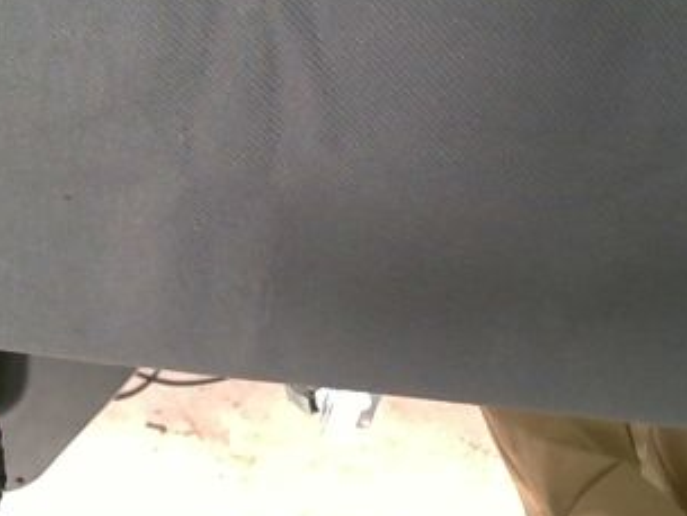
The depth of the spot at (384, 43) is 17.1 cm.
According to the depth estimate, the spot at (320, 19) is 16.8 cm from the camera.
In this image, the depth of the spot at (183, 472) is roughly 132.7 cm.
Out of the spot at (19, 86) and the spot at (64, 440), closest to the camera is the spot at (19, 86).
